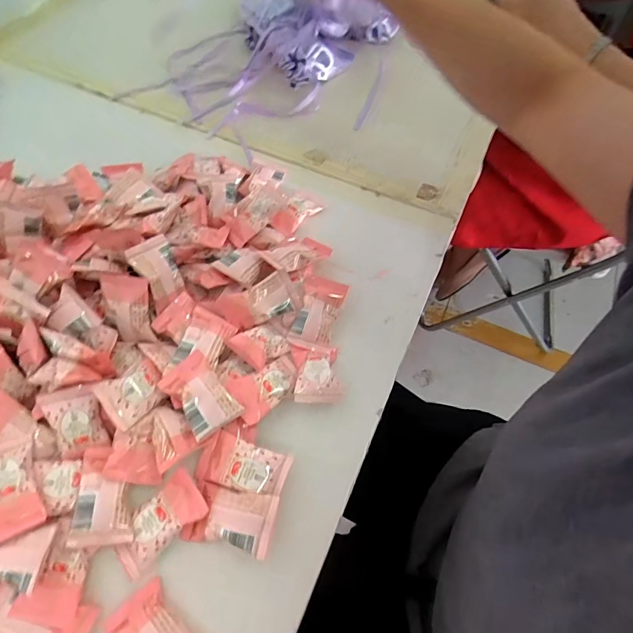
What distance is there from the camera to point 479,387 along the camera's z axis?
45.11 inches

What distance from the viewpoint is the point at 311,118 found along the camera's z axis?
57.1 cm

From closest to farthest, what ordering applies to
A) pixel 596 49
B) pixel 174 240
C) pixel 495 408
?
pixel 174 240 → pixel 596 49 → pixel 495 408

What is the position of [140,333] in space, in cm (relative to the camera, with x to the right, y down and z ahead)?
(-14.9, 1.4, 36.9)

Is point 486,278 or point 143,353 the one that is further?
point 486,278

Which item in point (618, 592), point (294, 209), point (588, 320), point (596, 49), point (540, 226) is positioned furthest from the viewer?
point (588, 320)

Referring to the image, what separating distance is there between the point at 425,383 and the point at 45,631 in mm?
994

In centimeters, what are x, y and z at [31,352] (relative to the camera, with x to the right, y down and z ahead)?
(-21.8, 2.7, 33.3)

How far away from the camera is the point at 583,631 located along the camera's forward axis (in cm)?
19.6

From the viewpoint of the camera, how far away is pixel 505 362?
1.172 m

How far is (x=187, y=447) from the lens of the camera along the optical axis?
12.83 inches

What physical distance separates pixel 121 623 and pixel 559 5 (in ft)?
3.235

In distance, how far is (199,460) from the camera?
1.137 ft

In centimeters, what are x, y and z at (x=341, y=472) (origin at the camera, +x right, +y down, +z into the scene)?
(2.0, 12.5, 34.8)

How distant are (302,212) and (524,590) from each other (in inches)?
14.40

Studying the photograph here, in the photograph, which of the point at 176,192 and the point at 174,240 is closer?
the point at 174,240

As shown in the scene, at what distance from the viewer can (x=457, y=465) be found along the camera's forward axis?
0.479 metres

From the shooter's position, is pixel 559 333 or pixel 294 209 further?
pixel 559 333

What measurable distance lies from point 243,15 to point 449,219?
0.418m

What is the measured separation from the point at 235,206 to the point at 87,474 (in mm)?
281

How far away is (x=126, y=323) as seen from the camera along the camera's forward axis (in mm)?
362

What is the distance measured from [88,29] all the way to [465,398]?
1108 mm

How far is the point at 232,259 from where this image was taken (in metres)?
0.411
